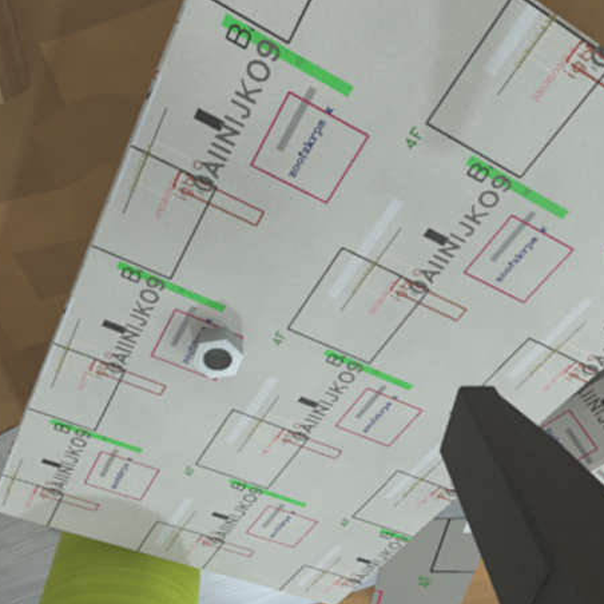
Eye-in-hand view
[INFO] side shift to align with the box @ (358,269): 0.041 m to the right
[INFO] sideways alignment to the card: 0.113 m to the right
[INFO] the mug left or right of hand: left
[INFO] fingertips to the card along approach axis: 0.089 m
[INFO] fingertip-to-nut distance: 0.042 m
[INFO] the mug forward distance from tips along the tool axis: 0.028 m
